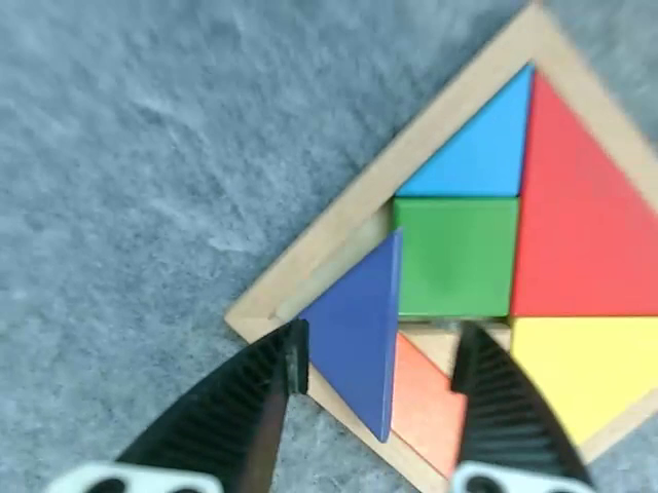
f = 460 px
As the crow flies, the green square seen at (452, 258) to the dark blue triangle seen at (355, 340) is 37 millimetres.
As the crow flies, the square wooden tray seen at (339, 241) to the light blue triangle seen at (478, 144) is 46 millimetres.
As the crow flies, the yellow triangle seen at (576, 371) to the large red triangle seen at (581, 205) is 52 millimetres.
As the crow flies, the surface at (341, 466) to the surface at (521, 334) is 78 millimetres.
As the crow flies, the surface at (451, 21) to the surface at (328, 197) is 58 millimetres.
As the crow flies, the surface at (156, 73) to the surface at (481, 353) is 112 millimetres.
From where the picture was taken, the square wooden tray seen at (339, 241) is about 133 millimetres away.
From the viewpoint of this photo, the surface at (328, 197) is 138 millimetres away.
